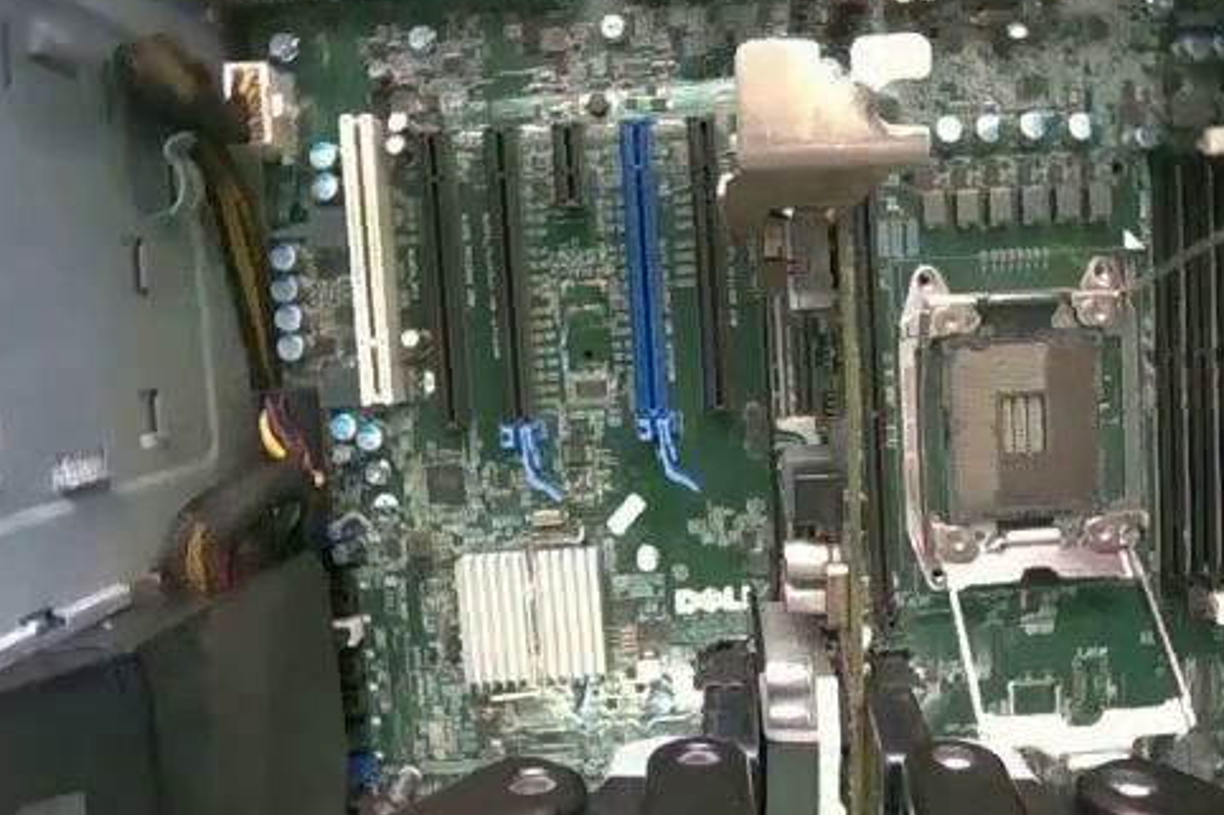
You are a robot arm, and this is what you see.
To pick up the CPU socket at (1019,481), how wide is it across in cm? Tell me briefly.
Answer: Looks like 7.5 centimeters.
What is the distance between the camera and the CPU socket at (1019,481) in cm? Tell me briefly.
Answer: 31.5 centimeters from the camera.
